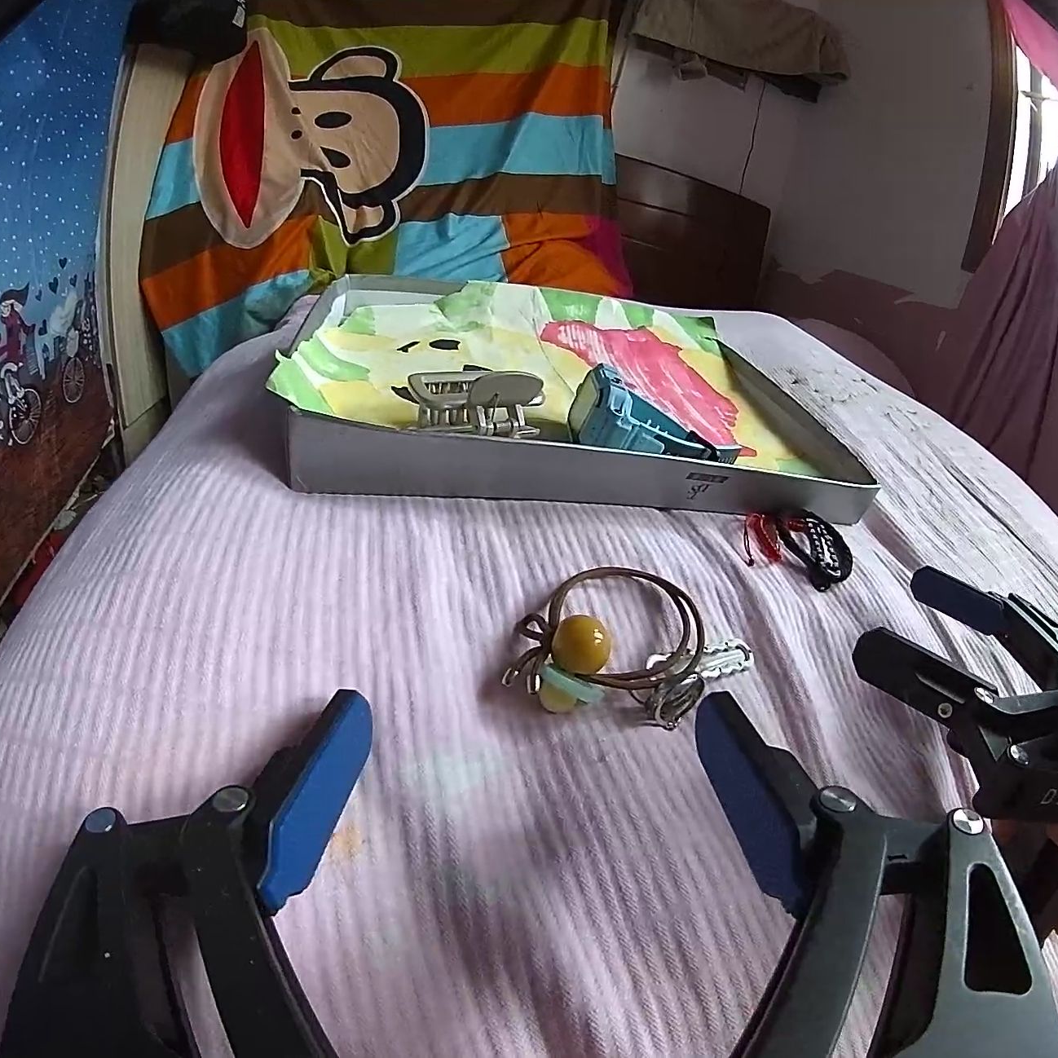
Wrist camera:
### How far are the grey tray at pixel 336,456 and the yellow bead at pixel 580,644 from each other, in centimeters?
Somewhere around 11.1 centimeters.

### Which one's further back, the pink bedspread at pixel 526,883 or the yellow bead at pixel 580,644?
My answer is the yellow bead.

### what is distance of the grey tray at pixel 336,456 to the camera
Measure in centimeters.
It's roughly 17.2 centimeters from the lens.

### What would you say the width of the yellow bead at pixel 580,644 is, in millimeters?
Around 17 millimeters, I'd say.

